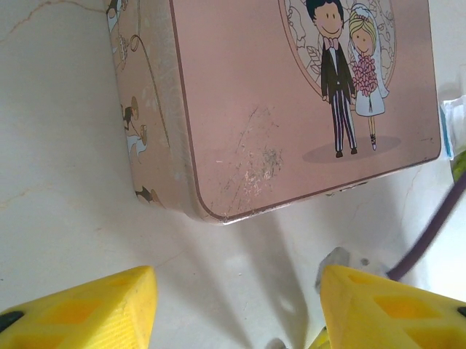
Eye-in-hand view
What's the left-right and up-down distance between where the gripper is pointing and the box @ [263, 105] in metres? Round it.
Approximately 0.01 metres right and 0.04 metres up.
Ignoring left-right and up-down, how far ahead of the fingers along the approach axis is the box @ [263, 105] in metres? Round it.
It's 0.06 metres.
